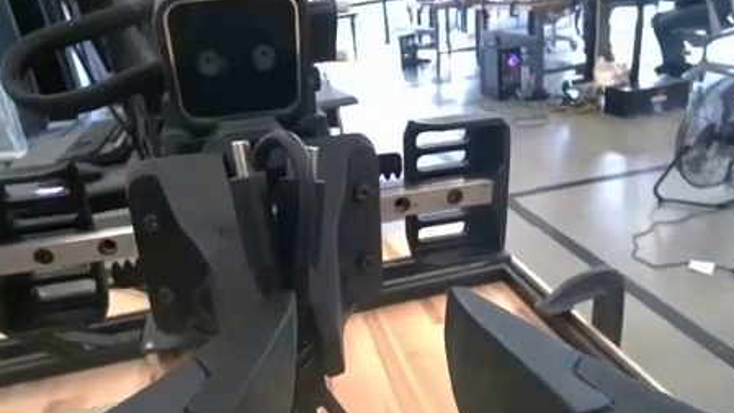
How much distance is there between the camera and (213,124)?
178 mm

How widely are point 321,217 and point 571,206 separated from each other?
287.1cm

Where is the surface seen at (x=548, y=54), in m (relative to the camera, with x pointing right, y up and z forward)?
(1.533, 1.293, 4.683)

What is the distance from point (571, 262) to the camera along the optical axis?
2292 millimetres

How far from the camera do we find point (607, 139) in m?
3.708

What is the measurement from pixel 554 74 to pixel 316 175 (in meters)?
4.856

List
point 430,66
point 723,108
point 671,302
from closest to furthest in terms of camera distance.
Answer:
1. point 671,302
2. point 723,108
3. point 430,66

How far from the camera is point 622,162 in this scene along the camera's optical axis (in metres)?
3.309

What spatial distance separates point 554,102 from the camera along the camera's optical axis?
4601 mm

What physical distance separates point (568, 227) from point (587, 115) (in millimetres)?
1994

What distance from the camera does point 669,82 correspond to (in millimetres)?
4079

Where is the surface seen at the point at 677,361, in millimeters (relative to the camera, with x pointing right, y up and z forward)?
(954, -481, 1696)

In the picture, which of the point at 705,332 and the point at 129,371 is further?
the point at 705,332

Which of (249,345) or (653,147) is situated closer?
(249,345)

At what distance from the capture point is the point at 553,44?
4.677 m

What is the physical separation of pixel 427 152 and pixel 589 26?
457.9 cm

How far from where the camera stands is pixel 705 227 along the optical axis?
247.5cm

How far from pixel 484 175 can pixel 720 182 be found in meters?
3.129

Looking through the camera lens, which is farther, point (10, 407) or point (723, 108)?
point (723, 108)

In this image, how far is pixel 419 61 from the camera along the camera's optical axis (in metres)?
4.995

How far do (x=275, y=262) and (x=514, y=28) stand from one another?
16.316 feet

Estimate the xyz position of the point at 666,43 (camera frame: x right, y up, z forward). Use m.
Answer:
(2.205, 1.208, 4.132)

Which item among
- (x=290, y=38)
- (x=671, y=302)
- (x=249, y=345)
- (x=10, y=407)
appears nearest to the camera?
(x=249, y=345)
